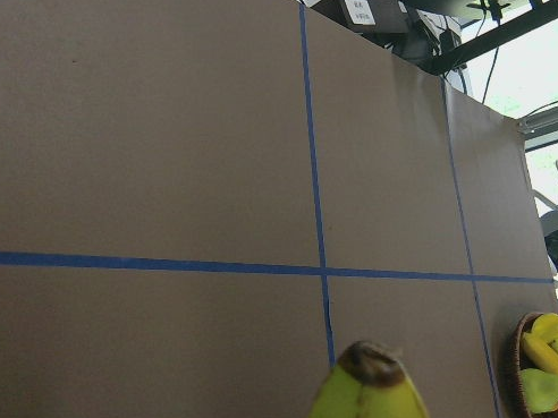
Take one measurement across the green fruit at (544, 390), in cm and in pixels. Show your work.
Real span ≈ 6.3 cm
Opposite edges: (544, 372), (544, 411)
Apparent span = 411 - 372 = 39 px
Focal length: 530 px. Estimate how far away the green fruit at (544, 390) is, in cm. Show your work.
Distance = focal length × real span / apparent span = 530 × 6.3 / 39 = 85.6 cm
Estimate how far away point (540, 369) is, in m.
0.923
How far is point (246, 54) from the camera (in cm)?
66.0
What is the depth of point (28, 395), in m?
0.387
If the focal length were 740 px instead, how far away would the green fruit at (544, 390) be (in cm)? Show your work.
Distance = focal length × real span / apparent span = 740 × 6.3 / 39 = 119.5 cm
